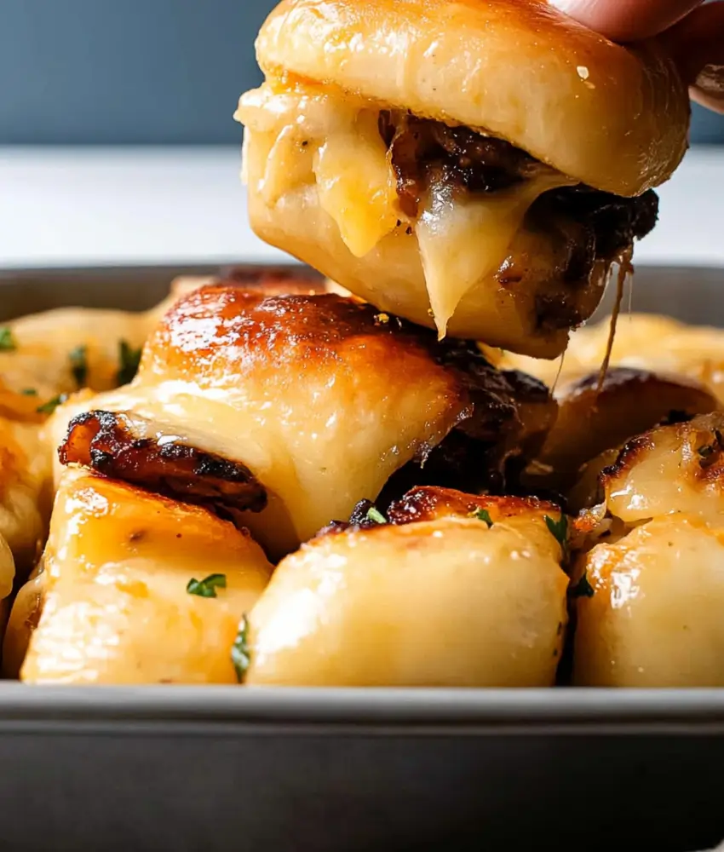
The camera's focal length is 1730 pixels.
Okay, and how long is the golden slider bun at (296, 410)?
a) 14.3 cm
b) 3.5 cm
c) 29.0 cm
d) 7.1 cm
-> d
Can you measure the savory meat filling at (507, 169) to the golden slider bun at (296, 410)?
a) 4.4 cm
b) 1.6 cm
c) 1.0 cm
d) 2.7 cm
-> a
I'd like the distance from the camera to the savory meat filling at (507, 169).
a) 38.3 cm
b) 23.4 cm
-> b
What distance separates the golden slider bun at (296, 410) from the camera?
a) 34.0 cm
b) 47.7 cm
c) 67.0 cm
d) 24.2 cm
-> d
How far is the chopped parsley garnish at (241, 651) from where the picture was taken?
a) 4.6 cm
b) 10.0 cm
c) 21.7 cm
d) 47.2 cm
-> c
